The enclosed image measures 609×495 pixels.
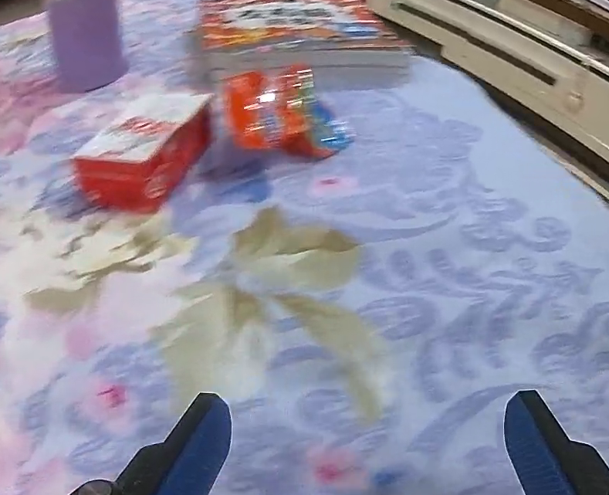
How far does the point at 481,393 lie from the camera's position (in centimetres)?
16.3

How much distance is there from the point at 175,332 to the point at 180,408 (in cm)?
3.2

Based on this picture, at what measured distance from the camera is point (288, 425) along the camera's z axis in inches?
6.06

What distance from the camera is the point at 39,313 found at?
0.588ft

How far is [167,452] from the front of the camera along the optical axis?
0.085 metres

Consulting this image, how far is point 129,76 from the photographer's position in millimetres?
348

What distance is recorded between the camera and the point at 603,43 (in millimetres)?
1063

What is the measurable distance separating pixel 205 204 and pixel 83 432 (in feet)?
0.411

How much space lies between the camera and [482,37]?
1290mm

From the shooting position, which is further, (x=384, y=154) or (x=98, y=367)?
(x=384, y=154)

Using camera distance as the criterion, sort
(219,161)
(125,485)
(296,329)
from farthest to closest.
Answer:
(219,161)
(296,329)
(125,485)

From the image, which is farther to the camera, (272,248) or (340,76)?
(340,76)

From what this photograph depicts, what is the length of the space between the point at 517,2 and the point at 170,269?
1388 mm

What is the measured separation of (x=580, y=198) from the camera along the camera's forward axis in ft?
0.806

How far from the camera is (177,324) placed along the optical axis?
0.592 feet

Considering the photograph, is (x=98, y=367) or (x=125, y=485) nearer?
(x=125, y=485)

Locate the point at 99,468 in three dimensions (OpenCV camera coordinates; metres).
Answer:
(-0.072, 0.073, 0.139)

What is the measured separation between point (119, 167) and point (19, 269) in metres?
0.069

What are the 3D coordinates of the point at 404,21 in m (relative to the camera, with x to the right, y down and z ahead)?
(0.337, -0.821, 1.560)

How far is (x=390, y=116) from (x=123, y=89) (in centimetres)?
19.9

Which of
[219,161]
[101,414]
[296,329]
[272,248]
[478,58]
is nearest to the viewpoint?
[101,414]

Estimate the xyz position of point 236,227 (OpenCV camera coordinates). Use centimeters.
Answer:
(-3.2, -0.9, 22.2)

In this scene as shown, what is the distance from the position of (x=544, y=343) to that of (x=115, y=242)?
19.6 centimetres
